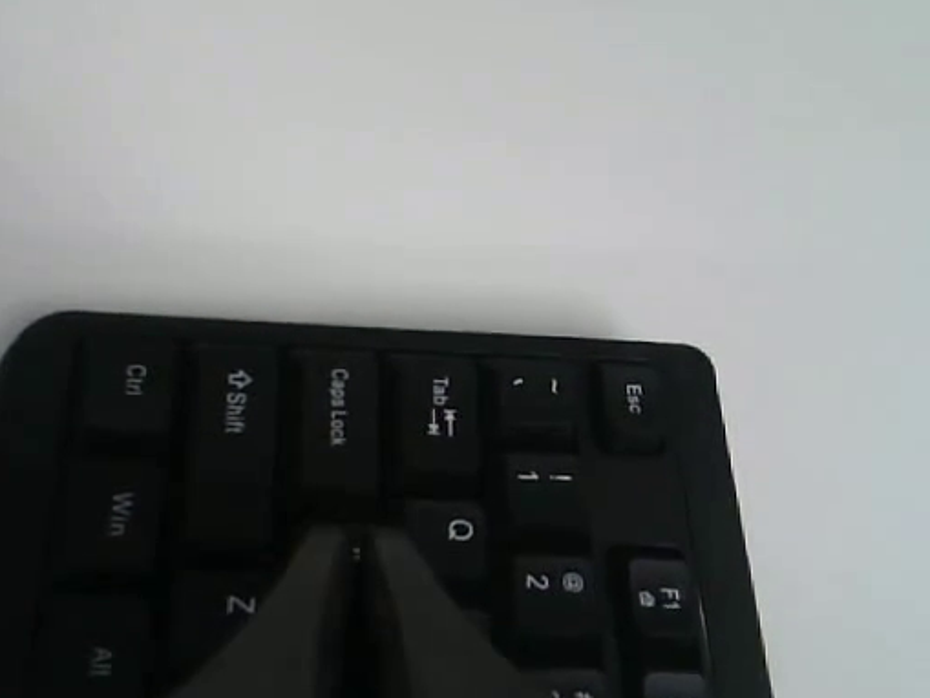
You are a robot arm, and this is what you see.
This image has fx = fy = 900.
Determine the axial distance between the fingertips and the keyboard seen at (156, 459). Along the tool axis, the keyboard seen at (156, 459) sits beyond the tool tip by 4.5 cm.
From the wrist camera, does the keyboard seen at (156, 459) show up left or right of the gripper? To grasp the keyboard seen at (156, 459), the jaws have to slide left.
